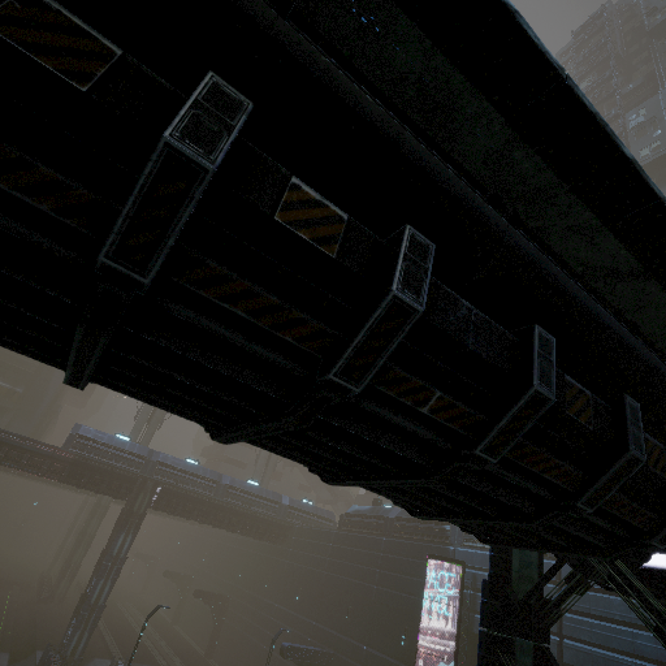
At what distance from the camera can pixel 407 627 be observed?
23.2m

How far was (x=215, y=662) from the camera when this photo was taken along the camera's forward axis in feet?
123

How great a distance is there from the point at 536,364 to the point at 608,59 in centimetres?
6767

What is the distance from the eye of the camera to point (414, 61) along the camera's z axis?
8.61 ft

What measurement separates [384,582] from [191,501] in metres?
16.7

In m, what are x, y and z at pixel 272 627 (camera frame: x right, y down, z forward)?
(-4.71, 23.23, 33.06)

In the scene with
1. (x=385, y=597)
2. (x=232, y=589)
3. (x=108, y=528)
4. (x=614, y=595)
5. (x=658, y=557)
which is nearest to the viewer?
(x=658, y=557)

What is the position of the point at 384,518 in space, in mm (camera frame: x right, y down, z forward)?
(3649, 12991, 29108)

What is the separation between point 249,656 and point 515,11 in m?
43.2

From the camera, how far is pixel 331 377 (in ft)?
8.22

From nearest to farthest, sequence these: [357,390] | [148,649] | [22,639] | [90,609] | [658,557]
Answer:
[357,390], [658,557], [90,609], [22,639], [148,649]

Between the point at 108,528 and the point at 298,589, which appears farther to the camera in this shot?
the point at 108,528

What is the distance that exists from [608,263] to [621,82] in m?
64.9

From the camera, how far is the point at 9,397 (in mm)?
48857

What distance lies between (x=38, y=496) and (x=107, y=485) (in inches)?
2292

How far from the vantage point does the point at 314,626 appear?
95.7ft

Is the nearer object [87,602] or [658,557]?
[658,557]

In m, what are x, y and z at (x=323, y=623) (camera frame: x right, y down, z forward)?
(-0.63, 20.31, 29.18)

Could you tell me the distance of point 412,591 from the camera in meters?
23.8

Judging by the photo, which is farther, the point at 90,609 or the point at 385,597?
the point at 90,609

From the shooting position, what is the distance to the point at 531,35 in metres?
2.28

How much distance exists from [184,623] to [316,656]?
29.0 meters

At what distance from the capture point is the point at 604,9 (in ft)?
183
